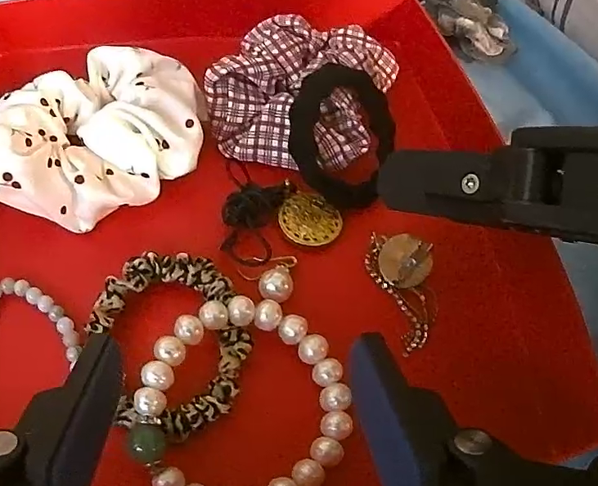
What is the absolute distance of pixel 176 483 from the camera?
0.128 meters

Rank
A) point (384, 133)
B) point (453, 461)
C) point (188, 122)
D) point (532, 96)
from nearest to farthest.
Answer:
1. point (453, 461)
2. point (188, 122)
3. point (384, 133)
4. point (532, 96)

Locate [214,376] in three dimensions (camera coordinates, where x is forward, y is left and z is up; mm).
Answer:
(153, 26, -42)

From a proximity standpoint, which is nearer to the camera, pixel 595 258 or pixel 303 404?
pixel 303 404

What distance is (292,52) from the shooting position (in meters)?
0.207

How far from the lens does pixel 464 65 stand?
33.9 centimetres

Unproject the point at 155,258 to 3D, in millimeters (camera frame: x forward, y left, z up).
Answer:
(165, 48, -5)

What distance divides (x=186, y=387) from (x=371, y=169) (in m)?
0.116

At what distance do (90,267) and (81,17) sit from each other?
14.1 cm

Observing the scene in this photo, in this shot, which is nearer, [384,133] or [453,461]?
[453,461]

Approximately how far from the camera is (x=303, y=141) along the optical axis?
180mm

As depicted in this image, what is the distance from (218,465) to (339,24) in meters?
0.223

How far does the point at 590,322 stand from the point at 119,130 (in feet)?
0.721

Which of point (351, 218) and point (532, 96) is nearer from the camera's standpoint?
point (351, 218)

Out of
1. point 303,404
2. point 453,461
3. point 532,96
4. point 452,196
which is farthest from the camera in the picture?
point 532,96

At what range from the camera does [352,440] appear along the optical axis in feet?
0.490

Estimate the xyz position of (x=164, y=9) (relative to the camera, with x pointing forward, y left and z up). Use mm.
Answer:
(229, 67, 119)

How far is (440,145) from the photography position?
0.226 metres

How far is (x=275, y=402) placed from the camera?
0.153 metres

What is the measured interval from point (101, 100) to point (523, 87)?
0.975 feet

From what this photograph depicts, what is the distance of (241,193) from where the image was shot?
185 millimetres

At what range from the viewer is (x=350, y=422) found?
0.148 meters

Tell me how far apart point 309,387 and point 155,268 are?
0.211 ft
